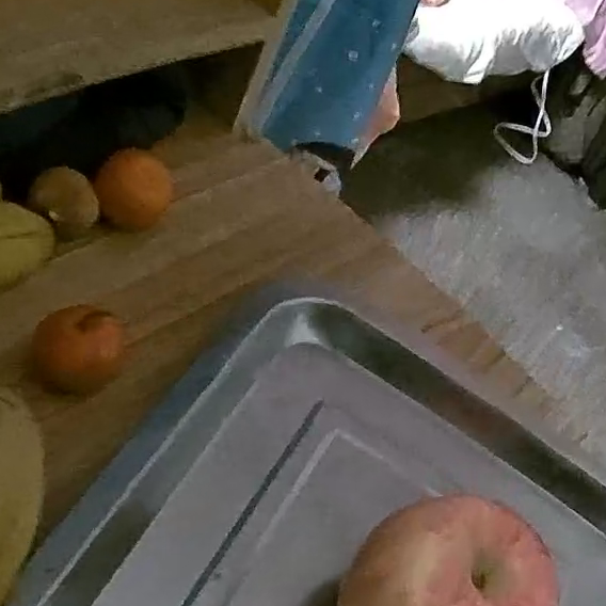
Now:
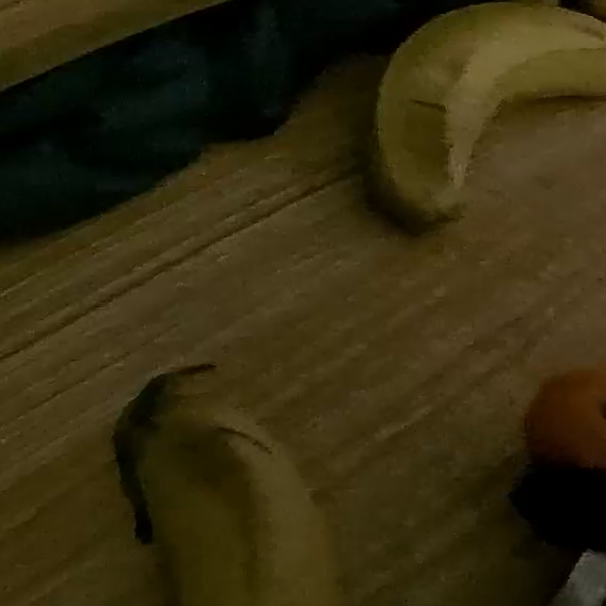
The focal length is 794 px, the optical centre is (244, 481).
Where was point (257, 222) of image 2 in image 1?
out of view
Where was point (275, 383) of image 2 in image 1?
out of view
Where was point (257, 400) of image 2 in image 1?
out of view
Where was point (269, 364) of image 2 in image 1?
out of view
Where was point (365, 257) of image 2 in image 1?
out of view
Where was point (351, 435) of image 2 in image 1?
out of view
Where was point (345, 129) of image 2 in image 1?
out of view
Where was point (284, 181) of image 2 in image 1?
out of view
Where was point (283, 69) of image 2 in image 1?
out of view
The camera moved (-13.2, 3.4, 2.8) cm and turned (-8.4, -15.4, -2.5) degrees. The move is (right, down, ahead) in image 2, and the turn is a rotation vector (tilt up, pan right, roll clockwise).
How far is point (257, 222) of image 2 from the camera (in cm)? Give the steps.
In image 1: out of view, so can't triangulate
Estimated depth ~ 21.1 cm
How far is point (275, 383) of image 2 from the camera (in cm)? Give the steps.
In image 1: out of view, so can't triangulate
Estimated depth ~ 19.5 cm
